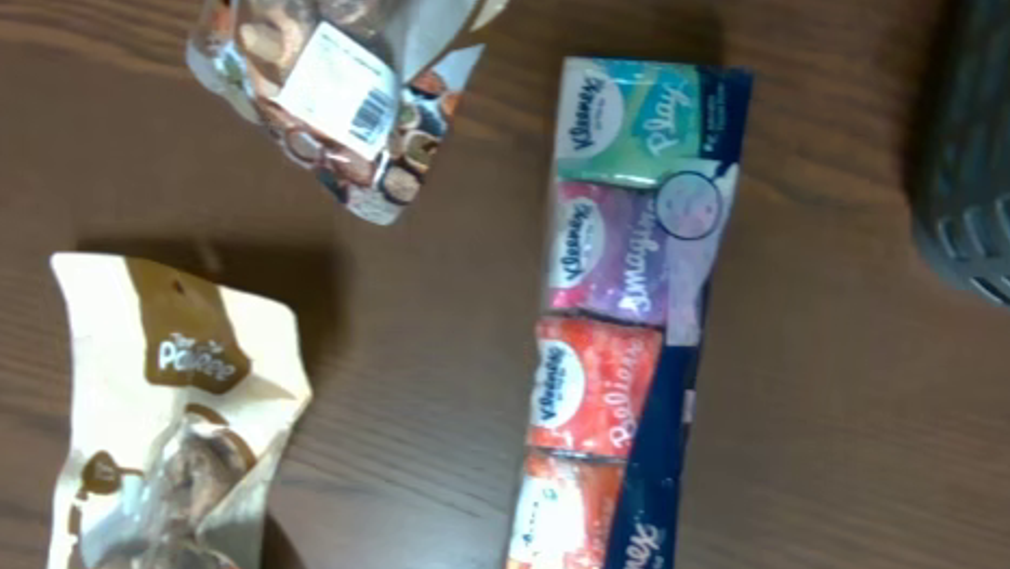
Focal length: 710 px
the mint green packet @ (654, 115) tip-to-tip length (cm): 7.2
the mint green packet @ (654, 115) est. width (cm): 5.0
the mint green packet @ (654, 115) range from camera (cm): 27.6
